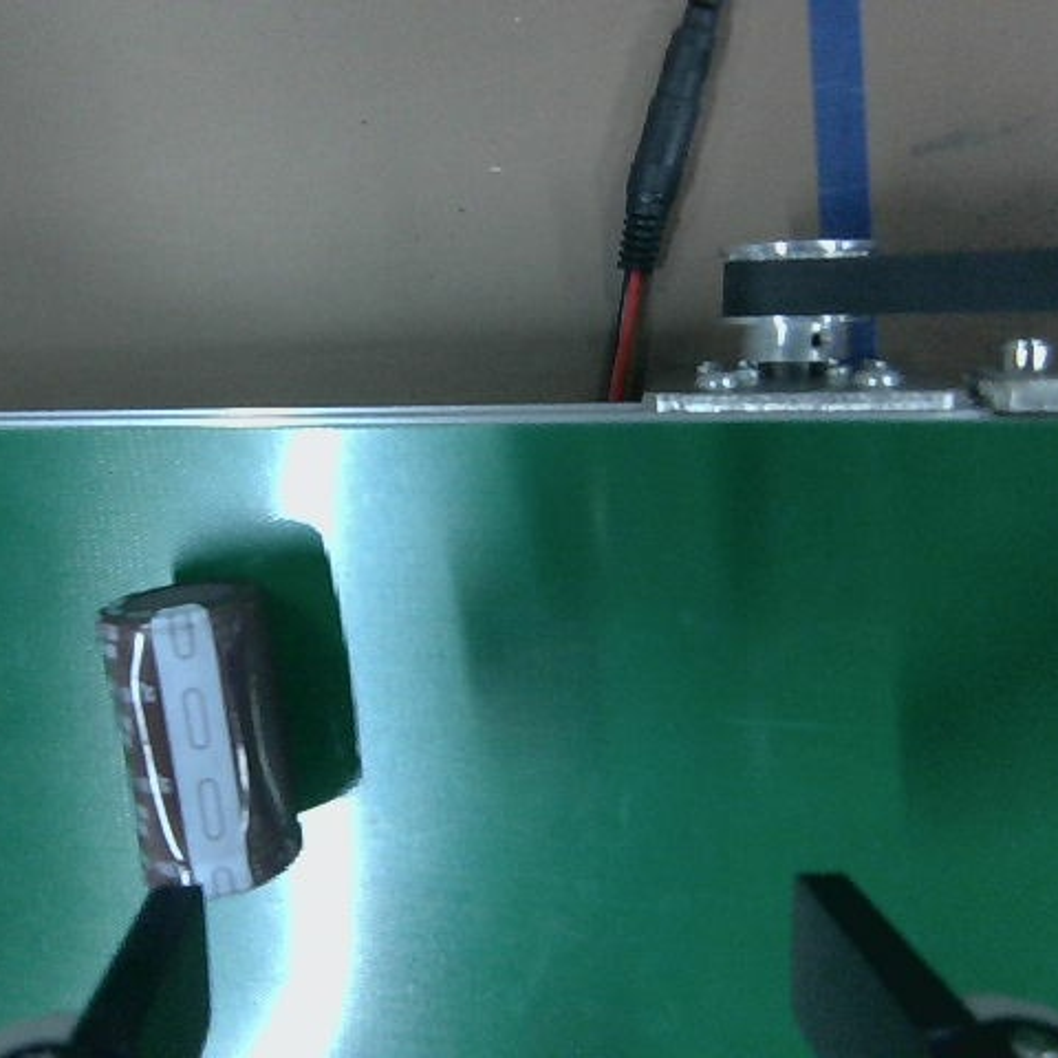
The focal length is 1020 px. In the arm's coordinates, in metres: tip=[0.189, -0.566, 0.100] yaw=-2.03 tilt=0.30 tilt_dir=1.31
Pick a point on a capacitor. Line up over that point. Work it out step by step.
Capacitor: pixel (184, 644)
Where the gripper would land: (531, 820)
Gap right in the image ~ -0.057 m
Gap up in the image ~ 0.036 m
Image right, in the arm's axes = (cos(yaw), sin(yaw)) = (cos(-2.03), sin(-2.03)) = (-0.443, -0.896)
Image up, in the arm's axes = (-sin(yaw), cos(yaw)) = (0.896, -0.443)
Move = gap right * image right + gap up * image up = -0.057 * (-0.443, -0.896) + 0.036 * (0.896, -0.443) = (0.058, 0.035) m
Target = tip + move = (0.189, -0.566) + (0.058, 0.035) = (0.247, -0.531) m
Distance to move = sqrt(0.058**2 + 0.035**2) = 0.068 m
Lined up before moving (within 0.02 m)? 0.068 >= 0.02, so no
